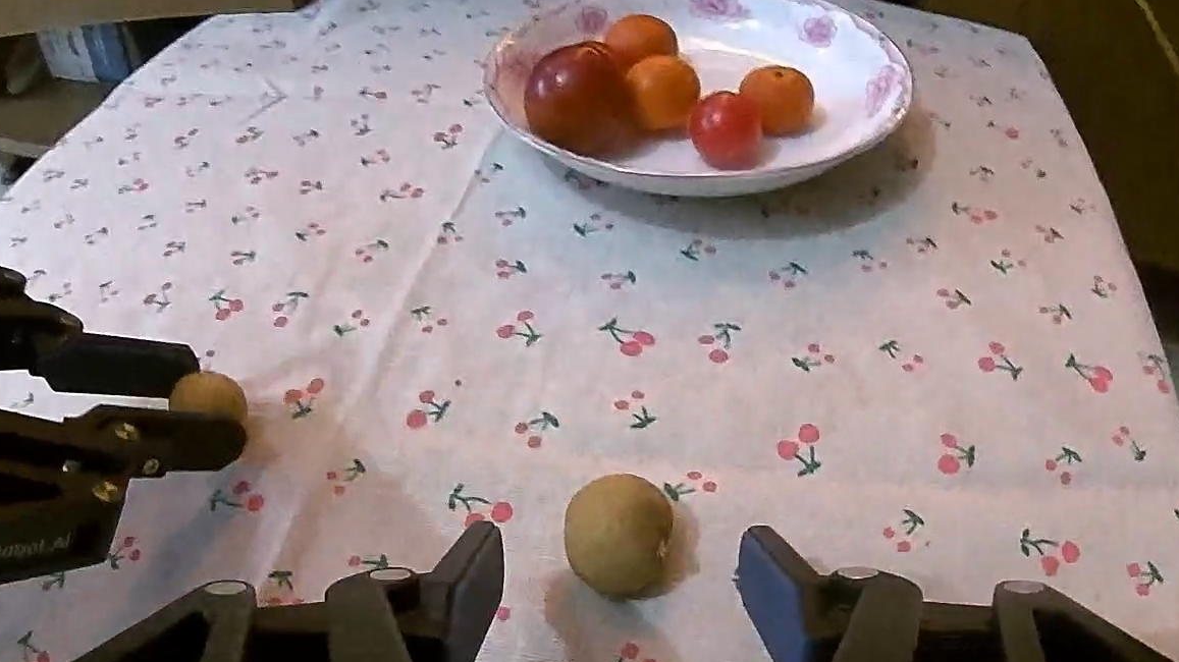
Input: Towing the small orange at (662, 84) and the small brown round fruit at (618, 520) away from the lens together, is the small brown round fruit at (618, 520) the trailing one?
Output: yes
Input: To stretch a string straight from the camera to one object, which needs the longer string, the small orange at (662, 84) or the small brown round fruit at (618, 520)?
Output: the small orange
